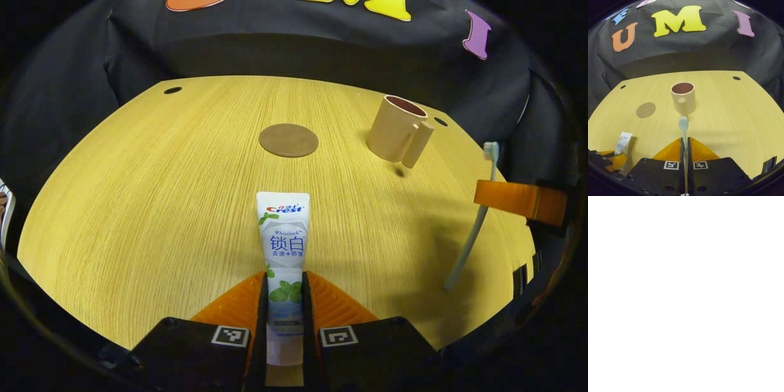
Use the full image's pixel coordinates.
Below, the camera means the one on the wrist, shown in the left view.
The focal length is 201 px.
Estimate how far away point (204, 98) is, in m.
0.367
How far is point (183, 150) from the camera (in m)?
0.249
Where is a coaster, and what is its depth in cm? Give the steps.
Position in the image: (289, 140)
Endpoints: (259, 140), (318, 140)
Apparent size = 318 - 259 = 59 px
True size ≈ 8.5 cm
Distance = focal length · true size / apparent size = 201 · 8.5 / 59 = 29.0 cm
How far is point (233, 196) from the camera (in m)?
0.207
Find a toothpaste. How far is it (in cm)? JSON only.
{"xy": [283, 249], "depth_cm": 13.0}
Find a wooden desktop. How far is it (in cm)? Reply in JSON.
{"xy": [151, 201], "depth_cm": 18.9}
